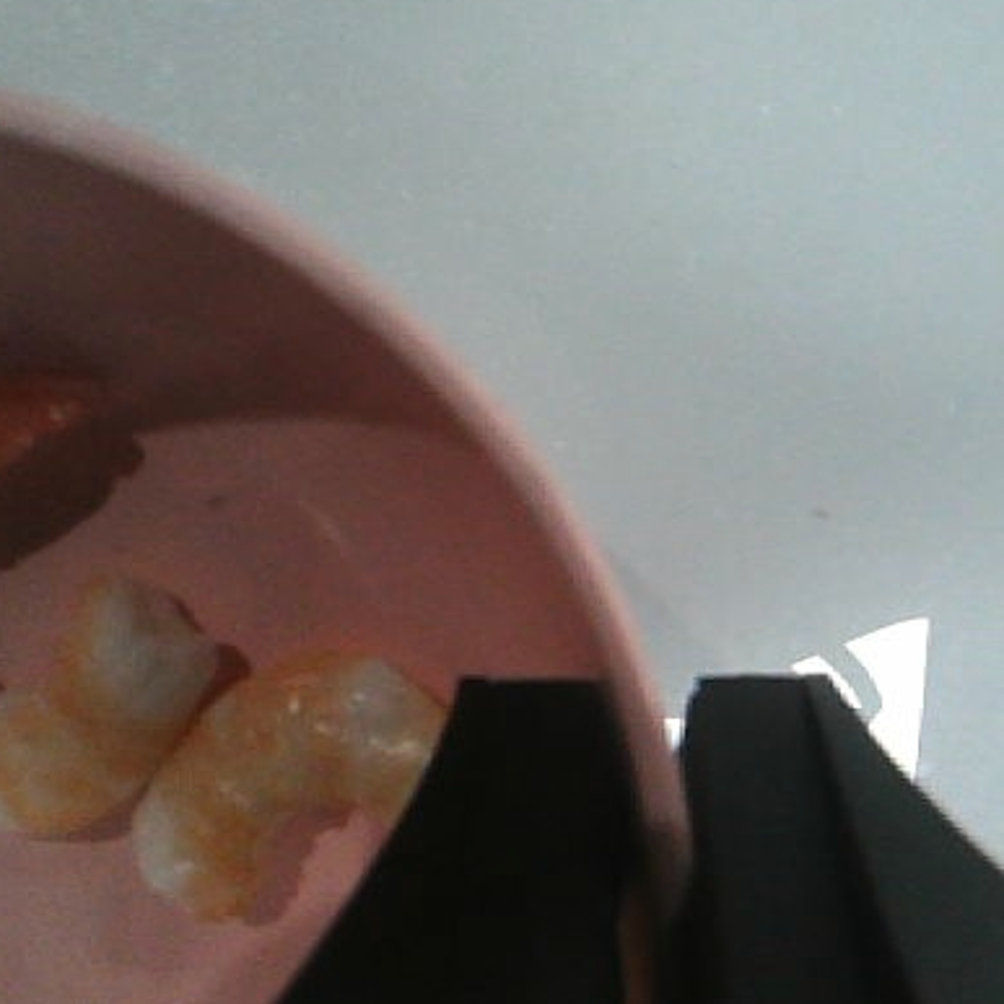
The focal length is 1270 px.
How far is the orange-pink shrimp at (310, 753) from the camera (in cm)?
15.4
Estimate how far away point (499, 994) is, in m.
0.072
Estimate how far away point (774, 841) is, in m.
0.087
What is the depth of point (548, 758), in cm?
9.4
